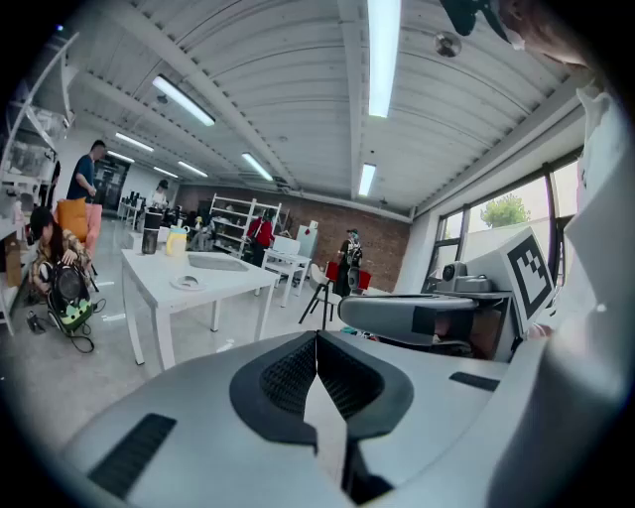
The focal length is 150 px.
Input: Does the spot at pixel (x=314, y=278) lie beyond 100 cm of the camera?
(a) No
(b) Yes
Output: (b) Yes
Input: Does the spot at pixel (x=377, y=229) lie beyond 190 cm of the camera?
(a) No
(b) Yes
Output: (b) Yes
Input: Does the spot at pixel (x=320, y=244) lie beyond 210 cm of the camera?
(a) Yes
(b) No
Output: (a) Yes
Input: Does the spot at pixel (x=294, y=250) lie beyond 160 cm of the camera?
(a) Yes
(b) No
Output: (a) Yes
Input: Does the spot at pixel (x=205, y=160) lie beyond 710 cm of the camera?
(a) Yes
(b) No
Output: (b) No
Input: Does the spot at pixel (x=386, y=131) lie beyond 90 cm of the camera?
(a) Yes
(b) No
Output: (a) Yes
